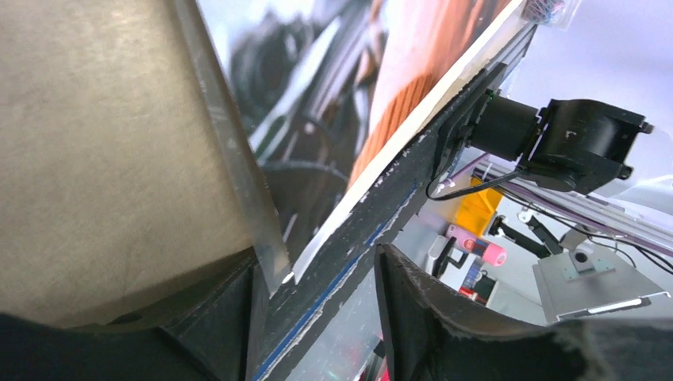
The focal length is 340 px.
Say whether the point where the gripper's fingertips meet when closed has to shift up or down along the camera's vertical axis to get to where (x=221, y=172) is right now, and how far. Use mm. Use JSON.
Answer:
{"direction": "up", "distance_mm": 32}

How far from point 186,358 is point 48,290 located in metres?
0.04

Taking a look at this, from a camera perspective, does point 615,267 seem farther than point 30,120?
Yes

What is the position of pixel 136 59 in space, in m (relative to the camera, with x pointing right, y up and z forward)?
(-0.043, 0.028, 0.071)

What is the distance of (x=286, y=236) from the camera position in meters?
0.15

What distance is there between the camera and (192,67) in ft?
0.27

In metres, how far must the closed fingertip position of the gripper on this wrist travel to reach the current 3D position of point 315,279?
0.07

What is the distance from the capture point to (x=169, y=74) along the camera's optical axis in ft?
0.26

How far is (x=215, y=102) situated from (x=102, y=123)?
0.094 ft

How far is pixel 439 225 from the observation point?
2.095 feet

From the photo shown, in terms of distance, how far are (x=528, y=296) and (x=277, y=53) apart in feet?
12.03

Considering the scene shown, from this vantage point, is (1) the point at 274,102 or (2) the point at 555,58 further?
(2) the point at 555,58

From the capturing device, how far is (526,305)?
3.16m

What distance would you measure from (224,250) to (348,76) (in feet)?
0.27

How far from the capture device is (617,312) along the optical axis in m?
0.62

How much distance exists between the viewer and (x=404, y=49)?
0.545 feet

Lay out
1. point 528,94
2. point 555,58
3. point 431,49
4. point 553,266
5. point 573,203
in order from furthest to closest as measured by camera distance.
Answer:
point 553,266
point 573,203
point 528,94
point 555,58
point 431,49

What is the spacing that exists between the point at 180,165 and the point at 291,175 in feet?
0.14

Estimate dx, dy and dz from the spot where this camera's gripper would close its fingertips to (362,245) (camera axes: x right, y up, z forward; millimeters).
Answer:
(24, -15, 117)

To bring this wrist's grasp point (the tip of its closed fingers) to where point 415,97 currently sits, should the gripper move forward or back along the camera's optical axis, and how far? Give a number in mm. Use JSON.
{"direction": "forward", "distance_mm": 63}

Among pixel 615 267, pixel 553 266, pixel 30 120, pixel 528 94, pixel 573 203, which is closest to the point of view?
pixel 30 120

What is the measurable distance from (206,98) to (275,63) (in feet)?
0.07

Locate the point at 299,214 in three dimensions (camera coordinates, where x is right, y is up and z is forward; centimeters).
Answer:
(-1.8, -0.9, 14.8)

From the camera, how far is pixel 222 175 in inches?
4.26

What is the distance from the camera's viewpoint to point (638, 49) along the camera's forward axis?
19.48 inches

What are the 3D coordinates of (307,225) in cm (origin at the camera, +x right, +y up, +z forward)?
(-1.6, -1.5, 16.1)

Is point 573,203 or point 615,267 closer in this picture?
point 573,203
